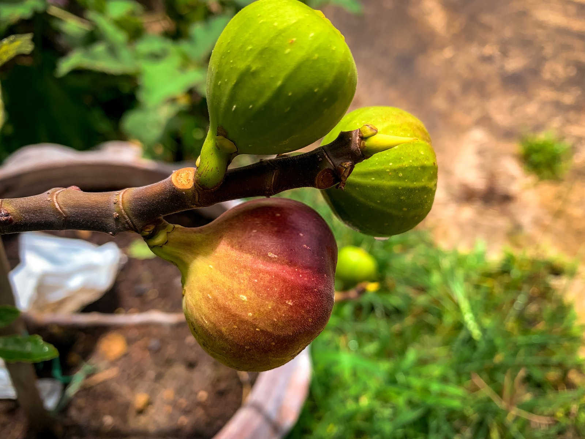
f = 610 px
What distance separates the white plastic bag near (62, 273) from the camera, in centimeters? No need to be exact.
About 66 cm.
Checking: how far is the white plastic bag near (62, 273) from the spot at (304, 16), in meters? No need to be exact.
It comes to 0.46 m.
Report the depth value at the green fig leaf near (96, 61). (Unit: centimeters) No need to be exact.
About 83 cm.
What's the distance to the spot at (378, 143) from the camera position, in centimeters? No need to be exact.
33 cm from the camera.
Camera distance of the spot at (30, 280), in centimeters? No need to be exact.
It's 64 cm away.
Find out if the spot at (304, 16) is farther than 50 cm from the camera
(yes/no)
No.
